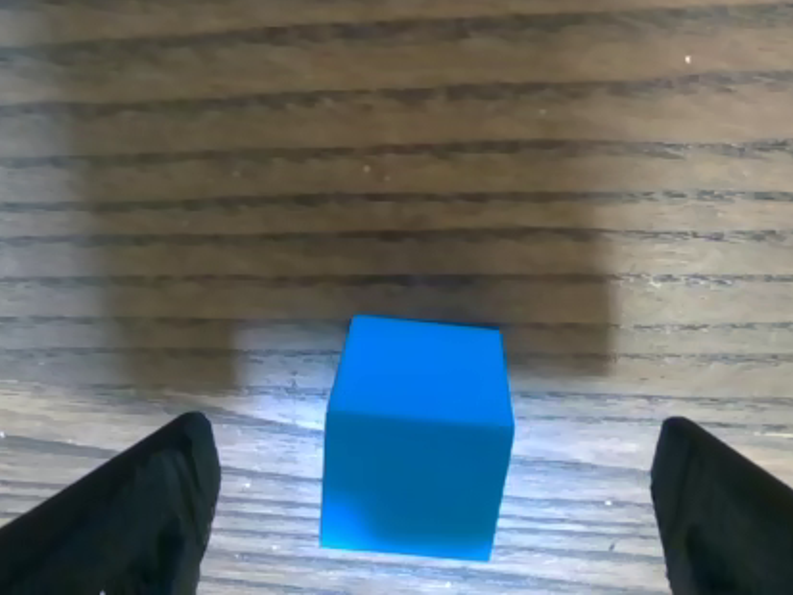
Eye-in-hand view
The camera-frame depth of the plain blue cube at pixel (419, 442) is 3 in.
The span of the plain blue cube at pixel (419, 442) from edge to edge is 1 in.
